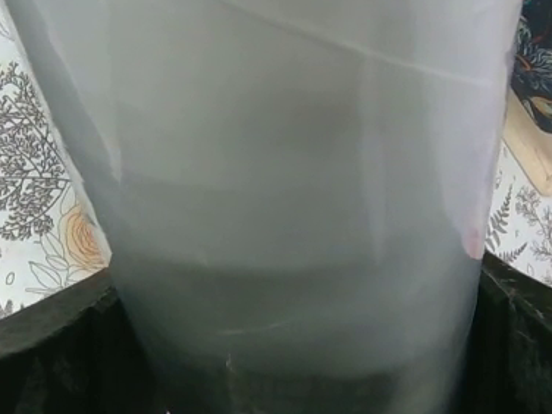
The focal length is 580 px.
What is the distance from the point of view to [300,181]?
0.209ft

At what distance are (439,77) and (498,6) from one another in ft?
0.036

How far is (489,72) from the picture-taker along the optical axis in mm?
66

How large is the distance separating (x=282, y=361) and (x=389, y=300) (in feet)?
0.054

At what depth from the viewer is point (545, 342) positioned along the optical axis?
2.99 inches

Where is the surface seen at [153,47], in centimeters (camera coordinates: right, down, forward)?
(-1.2, -1.6, 5.7)

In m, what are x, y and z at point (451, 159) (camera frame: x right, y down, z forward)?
(0.021, -0.006, 0.069)

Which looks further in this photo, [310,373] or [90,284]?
[90,284]

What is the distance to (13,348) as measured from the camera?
0.074 m

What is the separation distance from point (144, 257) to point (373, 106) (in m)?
0.036

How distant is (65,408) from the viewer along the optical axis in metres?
0.080

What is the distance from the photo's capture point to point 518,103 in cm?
36.2

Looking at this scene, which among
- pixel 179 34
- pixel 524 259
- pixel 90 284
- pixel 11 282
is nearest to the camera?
pixel 179 34

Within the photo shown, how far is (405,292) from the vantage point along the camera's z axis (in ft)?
0.249

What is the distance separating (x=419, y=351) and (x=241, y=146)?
4.4cm

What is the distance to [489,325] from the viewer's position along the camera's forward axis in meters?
0.099

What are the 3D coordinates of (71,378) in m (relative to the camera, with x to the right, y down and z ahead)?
(-0.028, 0.023, 0.082)

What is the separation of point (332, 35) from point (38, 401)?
0.184 feet

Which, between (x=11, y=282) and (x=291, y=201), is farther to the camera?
(x=11, y=282)

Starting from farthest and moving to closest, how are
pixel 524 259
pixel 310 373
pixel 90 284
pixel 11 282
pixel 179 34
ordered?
pixel 524 259
pixel 11 282
pixel 90 284
pixel 310 373
pixel 179 34

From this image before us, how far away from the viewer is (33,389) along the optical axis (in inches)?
2.82

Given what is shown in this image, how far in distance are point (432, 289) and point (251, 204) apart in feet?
0.100

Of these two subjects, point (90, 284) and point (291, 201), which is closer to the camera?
point (291, 201)
